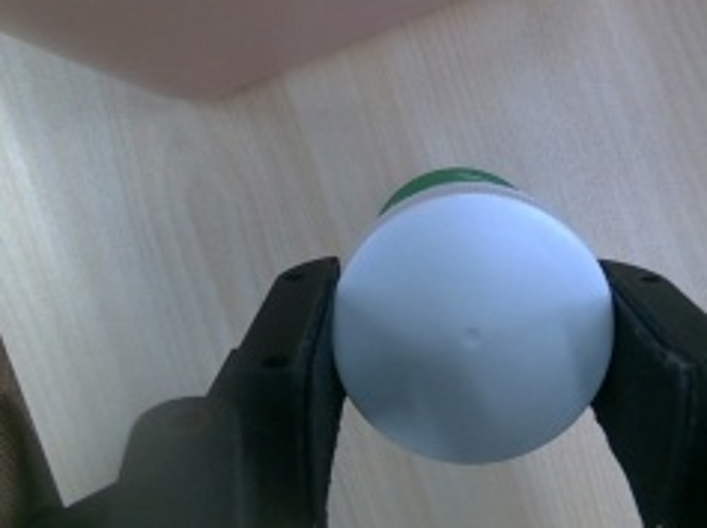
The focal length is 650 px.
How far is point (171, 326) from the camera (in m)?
0.197
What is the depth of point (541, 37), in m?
0.186
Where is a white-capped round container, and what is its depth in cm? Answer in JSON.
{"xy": [472, 302], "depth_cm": 8.6}
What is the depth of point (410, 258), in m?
0.086
